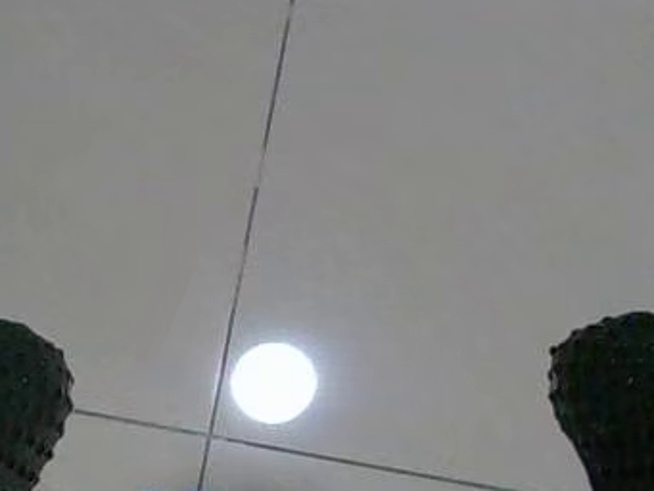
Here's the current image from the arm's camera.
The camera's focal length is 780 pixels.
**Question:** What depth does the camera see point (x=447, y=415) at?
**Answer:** 62.9 cm.

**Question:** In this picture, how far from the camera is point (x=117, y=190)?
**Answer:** 65.6 cm.

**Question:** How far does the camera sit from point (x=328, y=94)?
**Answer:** 69.8 cm.

